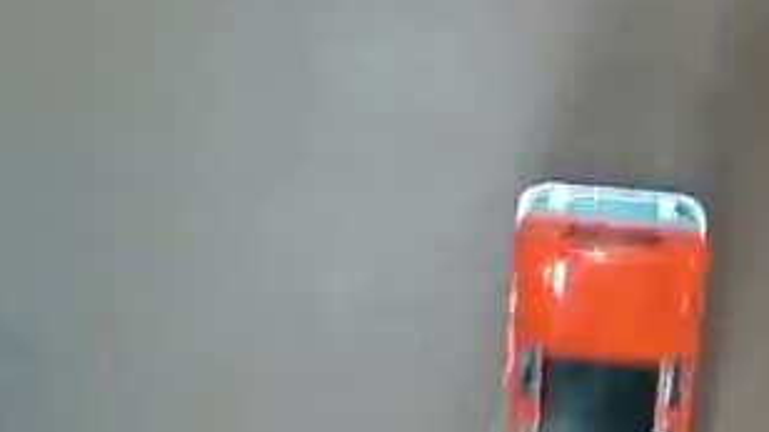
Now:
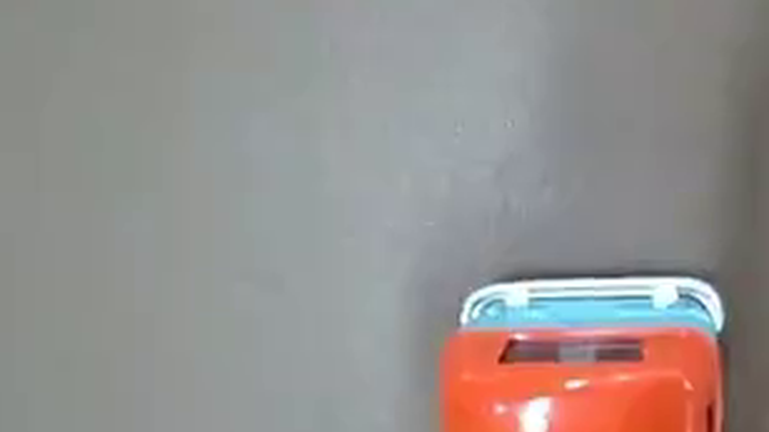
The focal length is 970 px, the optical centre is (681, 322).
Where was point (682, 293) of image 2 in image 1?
[679, 206]
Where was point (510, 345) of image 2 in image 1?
[570, 227]
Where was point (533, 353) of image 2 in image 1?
[583, 234]
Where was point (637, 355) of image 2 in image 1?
[653, 243]
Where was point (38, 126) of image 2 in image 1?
[206, 26]
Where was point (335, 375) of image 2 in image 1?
[414, 240]
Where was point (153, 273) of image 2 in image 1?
[282, 148]
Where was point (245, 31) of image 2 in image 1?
out of view
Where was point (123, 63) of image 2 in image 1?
out of view
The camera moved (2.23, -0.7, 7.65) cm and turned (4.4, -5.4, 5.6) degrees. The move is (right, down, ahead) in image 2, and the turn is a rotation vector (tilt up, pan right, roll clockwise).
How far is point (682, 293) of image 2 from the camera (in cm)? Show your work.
In image 1: (679, 206)
Lens distortion: small
Without the rotation = (679, 206) rotated by (-4.4, 5.4, -5.6) degrees = (763, 277)
Shift in x = 763 - 682 = 81 px
Pixels from centre = 763 - 681 = 82 px
Depth = (focal length * move right - pixels from centre * move ahead) / shift = (970 * 2.23 - 82 * 7.65) / 81 = (2163.1 - 627.3) / 81 = 1535.8 / 81 = 19.0 cm
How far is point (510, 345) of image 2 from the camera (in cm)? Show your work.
In image 1: (570, 227)
Lens distortion: small
Without the rotation = (570, 227) rotated by (-4.4, 5.4, -5.6) degrees = (657, 309)
Shift in x = 657 - 510 = 147 px
Pixels from centre = 657 - 681 = -24 px
Depth = (focal length * move right - pixels from centre * move ahead) / shift = (970 * 2.23 - (-24) * 7.65) / 147 = (2163.1 - (-183.6)) / 147 = 2346.7 / 147 = 16.0 cm
